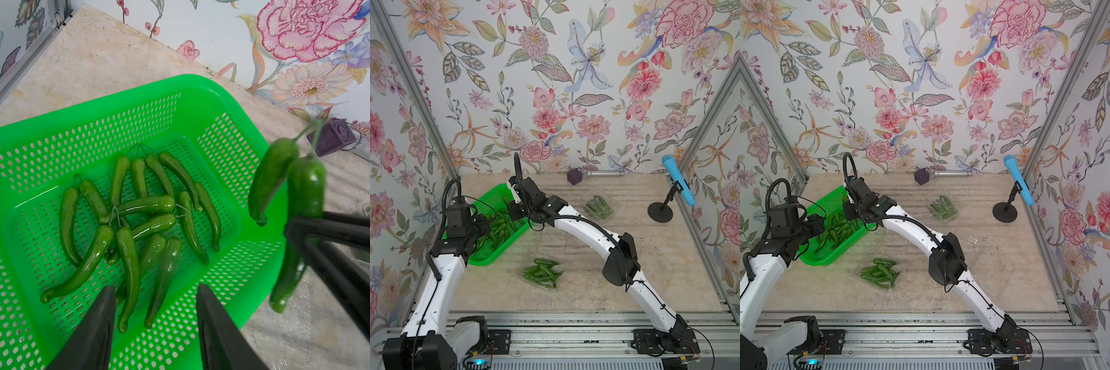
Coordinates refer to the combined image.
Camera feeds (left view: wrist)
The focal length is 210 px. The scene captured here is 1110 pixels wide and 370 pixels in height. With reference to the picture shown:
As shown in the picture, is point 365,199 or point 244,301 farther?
point 365,199

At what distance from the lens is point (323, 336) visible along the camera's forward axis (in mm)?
359

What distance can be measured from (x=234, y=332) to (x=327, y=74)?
1.740ft

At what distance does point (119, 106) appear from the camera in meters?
0.239

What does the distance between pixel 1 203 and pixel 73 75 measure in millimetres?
230

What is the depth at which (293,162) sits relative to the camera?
0.134 metres

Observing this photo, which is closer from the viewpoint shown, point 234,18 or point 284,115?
point 234,18

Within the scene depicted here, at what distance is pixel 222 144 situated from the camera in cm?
34.1

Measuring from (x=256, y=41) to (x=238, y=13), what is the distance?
0.205ft

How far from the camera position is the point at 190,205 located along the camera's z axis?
0.308 m

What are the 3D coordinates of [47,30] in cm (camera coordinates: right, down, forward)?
(-28.5, -30.0, 38.7)

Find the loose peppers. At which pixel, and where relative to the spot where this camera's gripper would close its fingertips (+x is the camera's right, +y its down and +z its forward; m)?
(148, 205), offset (-0.037, -0.024, 0.176)

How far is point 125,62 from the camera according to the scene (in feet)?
1.272

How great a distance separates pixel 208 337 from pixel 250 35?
477mm

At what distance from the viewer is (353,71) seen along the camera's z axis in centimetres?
44.1

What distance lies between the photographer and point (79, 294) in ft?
0.761

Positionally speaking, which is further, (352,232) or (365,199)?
(365,199)

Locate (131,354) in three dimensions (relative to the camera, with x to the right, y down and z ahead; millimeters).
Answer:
(-55, 160, 207)
